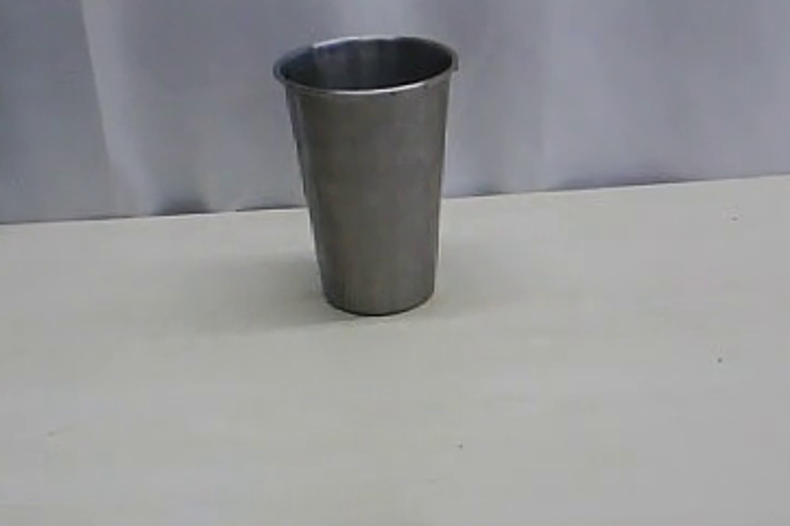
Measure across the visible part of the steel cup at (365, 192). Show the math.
Actual size ≈ 14.5 cm
Edges: (365, 38), (365, 315)
Size in the image = 315 − 38 = 277 px
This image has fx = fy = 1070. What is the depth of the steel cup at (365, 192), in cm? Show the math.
Depth = focal length × actual size ÷ size in the image = 1070 × 14.5 ÷ 277 = 56.0 cm
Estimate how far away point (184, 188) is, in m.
0.68
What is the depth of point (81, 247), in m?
0.65
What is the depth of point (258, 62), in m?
0.64
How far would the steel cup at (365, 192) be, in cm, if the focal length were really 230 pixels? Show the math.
Depth = focal length × actual size ÷ size in the image = 230 × 14.5 ÷ 277 = 12.0 cm
